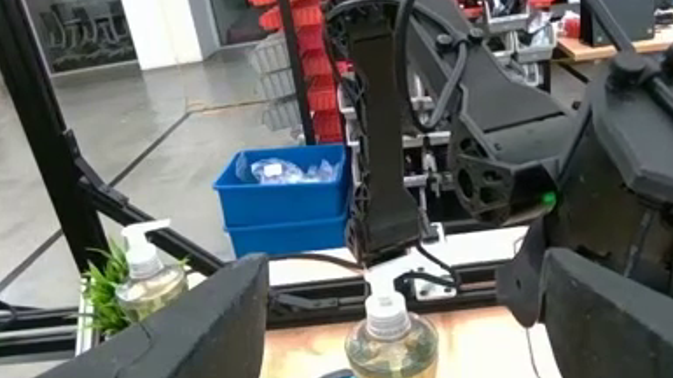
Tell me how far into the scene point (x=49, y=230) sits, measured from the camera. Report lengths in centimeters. Somewhere near 324.4 centimeters.
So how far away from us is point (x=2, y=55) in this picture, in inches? Approximately 23.7 inches.
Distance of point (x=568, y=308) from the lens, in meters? 0.092 meters or so.
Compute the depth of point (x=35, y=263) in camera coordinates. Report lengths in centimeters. About 293.6 centimeters.
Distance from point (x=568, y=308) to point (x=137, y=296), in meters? Best guess: 0.459 meters.
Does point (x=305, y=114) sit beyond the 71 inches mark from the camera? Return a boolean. True
